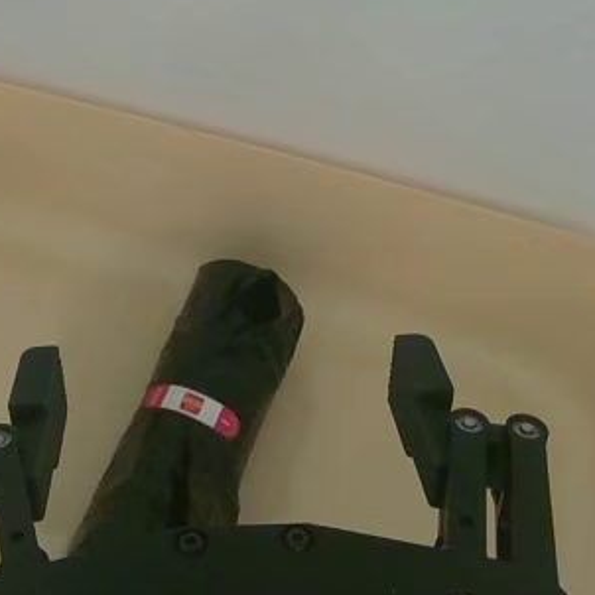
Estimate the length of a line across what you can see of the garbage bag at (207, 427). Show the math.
Actual size ≈ 4.3 cm
Edges: (143, 397), (250, 447)
Size in the image = √((250 - 143)² + (447 - 397)²) = 118 px
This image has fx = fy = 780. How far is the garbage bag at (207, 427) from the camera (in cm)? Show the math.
Distance from the camera = focal length · actual size / size in the image = 780 · 4.3 / 118 = 28.4 cm
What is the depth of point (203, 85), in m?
0.310
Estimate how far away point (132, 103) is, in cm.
32.9
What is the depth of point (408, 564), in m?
0.109
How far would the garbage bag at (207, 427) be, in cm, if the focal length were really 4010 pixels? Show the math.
Distance from the camera = focal length · actual size / size in the image = 4010 · 4.3 / 118 = 146.1 cm
